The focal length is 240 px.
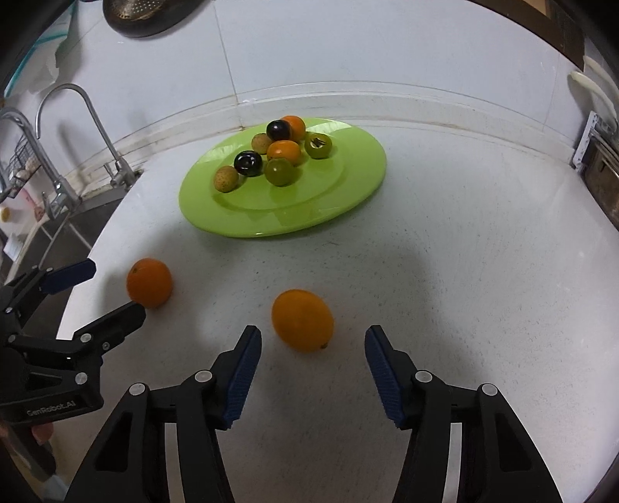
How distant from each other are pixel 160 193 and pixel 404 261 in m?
0.30

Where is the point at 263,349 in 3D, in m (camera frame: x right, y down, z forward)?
(-0.031, 0.051, 0.139)

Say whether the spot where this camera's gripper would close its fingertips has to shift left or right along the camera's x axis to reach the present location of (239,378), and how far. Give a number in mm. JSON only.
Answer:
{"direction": "left", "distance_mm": 28}

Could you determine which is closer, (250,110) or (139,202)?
(139,202)

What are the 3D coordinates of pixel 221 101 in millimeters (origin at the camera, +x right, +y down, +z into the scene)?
(-151, -270, 304)

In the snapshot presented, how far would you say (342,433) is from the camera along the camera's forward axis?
0.349 feet

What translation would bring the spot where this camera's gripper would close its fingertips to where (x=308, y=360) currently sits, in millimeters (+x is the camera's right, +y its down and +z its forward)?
(-3, 19, 4)

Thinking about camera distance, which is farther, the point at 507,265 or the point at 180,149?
the point at 180,149

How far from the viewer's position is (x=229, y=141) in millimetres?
270

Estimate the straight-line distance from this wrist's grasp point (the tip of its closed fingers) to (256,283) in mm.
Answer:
61

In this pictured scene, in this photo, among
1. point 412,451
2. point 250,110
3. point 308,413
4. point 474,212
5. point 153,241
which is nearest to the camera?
point 412,451

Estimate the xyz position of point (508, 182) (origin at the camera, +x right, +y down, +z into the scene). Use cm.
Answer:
(24.9, -10.7, 21.2)

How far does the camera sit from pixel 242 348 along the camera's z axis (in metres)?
0.09

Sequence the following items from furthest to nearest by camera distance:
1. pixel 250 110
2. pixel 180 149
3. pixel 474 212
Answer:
pixel 180 149 > pixel 250 110 > pixel 474 212

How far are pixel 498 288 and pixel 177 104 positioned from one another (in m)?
0.51

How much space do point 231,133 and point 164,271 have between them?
28.5cm

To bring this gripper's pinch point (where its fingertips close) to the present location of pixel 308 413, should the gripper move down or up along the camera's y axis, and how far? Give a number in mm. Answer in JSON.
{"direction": "down", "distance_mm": 46}

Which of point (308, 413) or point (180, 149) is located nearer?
point (308, 413)

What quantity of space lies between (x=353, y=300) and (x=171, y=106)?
437 millimetres

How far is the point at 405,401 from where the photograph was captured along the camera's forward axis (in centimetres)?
6.5

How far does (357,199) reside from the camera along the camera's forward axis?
178mm

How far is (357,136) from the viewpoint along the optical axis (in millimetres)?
241

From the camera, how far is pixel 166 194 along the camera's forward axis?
0.26 metres

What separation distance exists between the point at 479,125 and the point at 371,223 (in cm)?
32.4

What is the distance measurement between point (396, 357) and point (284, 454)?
0.09 metres

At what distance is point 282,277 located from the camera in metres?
0.17

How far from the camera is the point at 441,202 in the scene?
19.6cm
